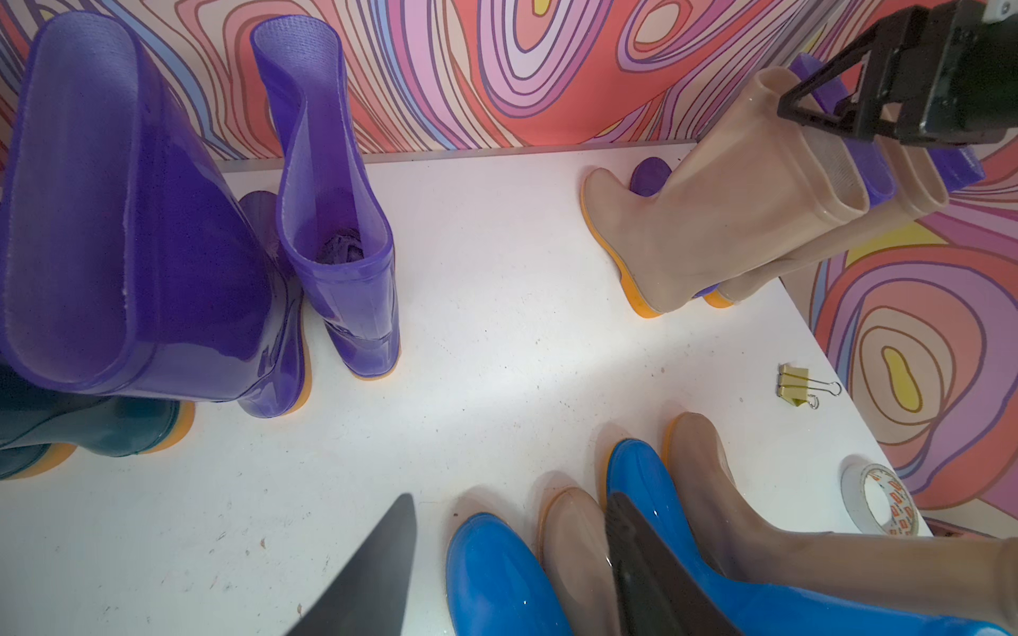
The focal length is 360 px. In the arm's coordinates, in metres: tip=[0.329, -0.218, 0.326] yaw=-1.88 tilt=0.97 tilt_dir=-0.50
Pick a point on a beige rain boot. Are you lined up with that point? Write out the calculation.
Beige rain boot: pixel (924, 575)
Going straight down, the gripper lands at: (427, 510)
Error right in the picture: about 0.293 m
Error up in the picture: about -0.033 m
Picture right, in the arm's axes = (cos(yaw), sin(yaw)) = (cos(-1.88), sin(-1.88)) = (-0.304, -0.953)
Picture up, in the arm's axes = (-sin(yaw), cos(yaw)) = (0.953, -0.304)
Move = error right * picture right + error up * picture up = 0.293 * (-0.304, -0.953) + (-0.033) * (0.953, -0.304) = (-0.121, -0.269) m
Target = tip + move = (0.329, -0.218) + (-0.121, -0.269) = (0.208, -0.487) m
Distance to move = sqrt((-0.121)^2 + (-0.269)^2) = 0.295 m
Lined up (within 0.02 m)? 0.295 >= 0.02, so no
